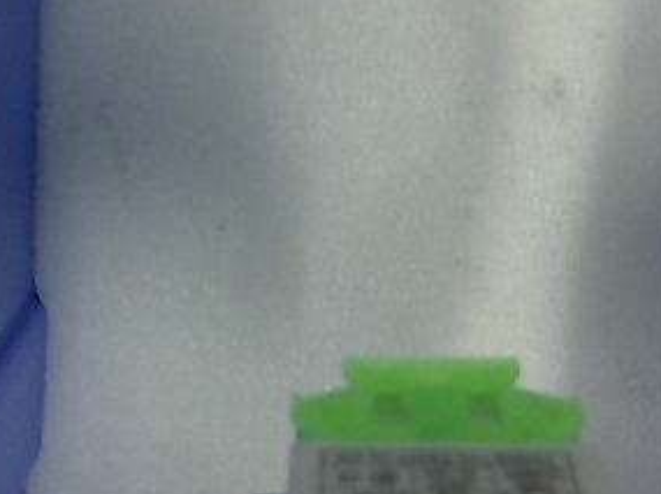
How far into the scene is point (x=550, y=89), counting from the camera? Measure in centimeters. 22 cm
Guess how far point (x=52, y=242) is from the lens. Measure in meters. 0.23 m
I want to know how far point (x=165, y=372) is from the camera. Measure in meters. 0.24 m
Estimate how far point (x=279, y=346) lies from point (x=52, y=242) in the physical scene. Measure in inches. 2 in
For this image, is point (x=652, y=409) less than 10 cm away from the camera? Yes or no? no
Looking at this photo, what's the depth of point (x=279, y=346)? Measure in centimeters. 24 cm
